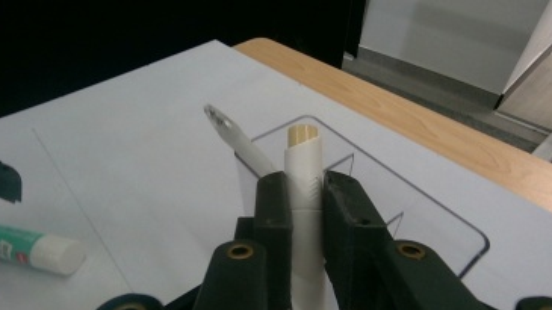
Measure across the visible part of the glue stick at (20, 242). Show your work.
Physical size ≈ 2.4 cm
Edges: (16, 262), (24, 229)
Size in the image = √((24 − 16)² + (262 − 229)²) = 34 px
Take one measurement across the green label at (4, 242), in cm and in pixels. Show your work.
Physical size ≈ 2.4 cm
Edges: (1, 258), (8, 227)
Size in the image = √((8 − 1)² + (258 − 227)²) = 32 px
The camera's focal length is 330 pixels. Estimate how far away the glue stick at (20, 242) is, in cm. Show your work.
Distance = focal length × physical size ÷ size in the image = 330 × 2.4 ÷ 34 = 23.3 cm
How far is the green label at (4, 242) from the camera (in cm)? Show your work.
Distance = focal length × physical size ÷ size in the image = 330 × 2.4 ÷ 32 = 24.8 cm
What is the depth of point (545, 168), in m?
0.344
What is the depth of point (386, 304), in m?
0.068
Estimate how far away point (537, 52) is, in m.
1.520
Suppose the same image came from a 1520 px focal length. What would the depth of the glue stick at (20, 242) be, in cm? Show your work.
Distance = focal length × physical size ÷ size in the image = 1520 × 2.4 ÷ 34 = 107.3 cm
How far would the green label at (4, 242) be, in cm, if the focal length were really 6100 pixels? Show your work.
Distance = focal length × physical size ÷ size in the image = 6100 × 2.4 ÷ 32 = 457.5 cm
